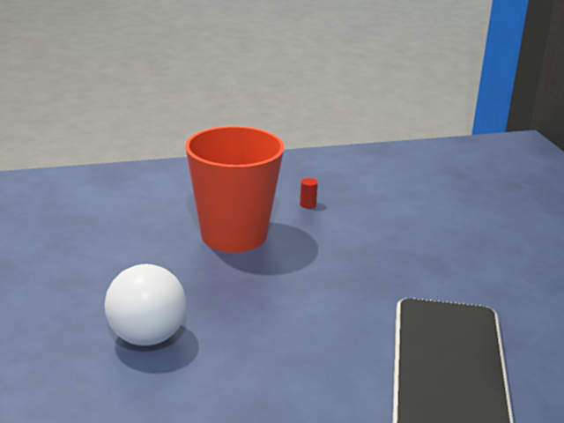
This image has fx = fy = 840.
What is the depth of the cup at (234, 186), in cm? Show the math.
Real size: about 11.0 cm
Edge pixels: (234, 126), (234, 251)
Size in the image = 251 - 126 = 125 px
Distance from the camera = focal length * real size / size in the image = 840 * 11.0 / 125 = 73.9 cm
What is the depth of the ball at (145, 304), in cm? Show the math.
Real size: about 5.5 cm
Edge pixels: (116, 333), (174, 276)
Size in the image = sqrt((174 - 116)^2 + (333 - 276)^2) = 81 px
Distance from the camera = focal length * real size / size in the image = 840 * 5.5 / 81 = 57.0 cm
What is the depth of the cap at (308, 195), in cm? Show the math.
Real size: about 2.8 cm
Edge pixels: (308, 208), (309, 178)
Size in the image = sqrt((309 - 308)^2 + (208 - 178)^2) = 30 px
Distance from the camera = focal length * real size / size in the image = 840 * 2.8 / 30 = 78.4 cm
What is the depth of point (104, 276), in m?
0.68
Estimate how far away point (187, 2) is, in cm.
447.5
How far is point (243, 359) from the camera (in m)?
0.59
